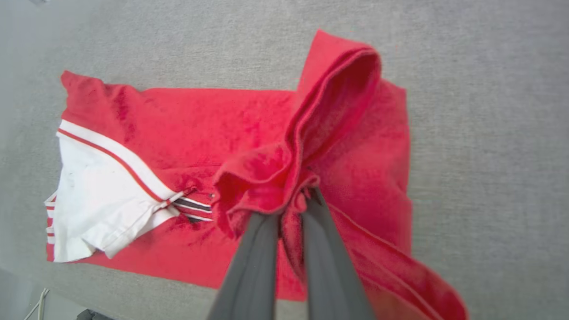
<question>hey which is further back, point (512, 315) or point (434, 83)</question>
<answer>point (434, 83)</answer>
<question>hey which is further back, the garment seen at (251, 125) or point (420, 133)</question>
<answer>the garment seen at (251, 125)</answer>
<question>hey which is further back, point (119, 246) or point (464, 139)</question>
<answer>point (119, 246)</answer>
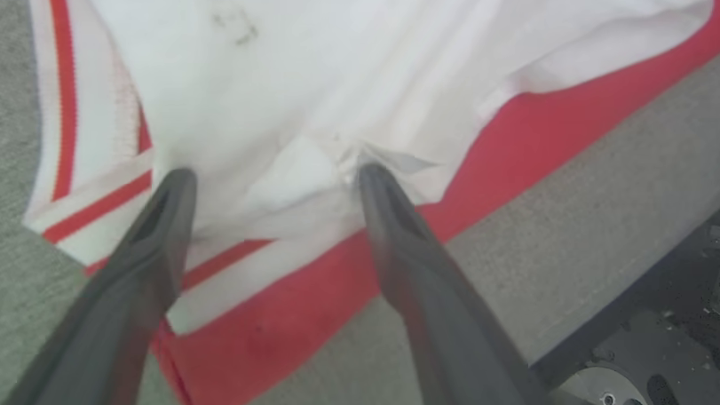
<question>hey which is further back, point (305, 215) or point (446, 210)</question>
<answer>point (446, 210)</answer>
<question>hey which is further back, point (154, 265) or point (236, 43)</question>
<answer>point (236, 43)</answer>
